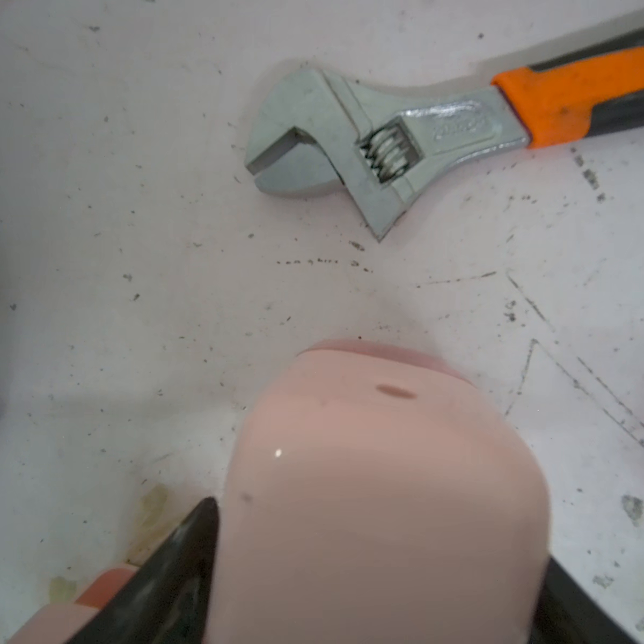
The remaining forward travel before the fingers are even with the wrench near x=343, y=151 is 2.4 in.
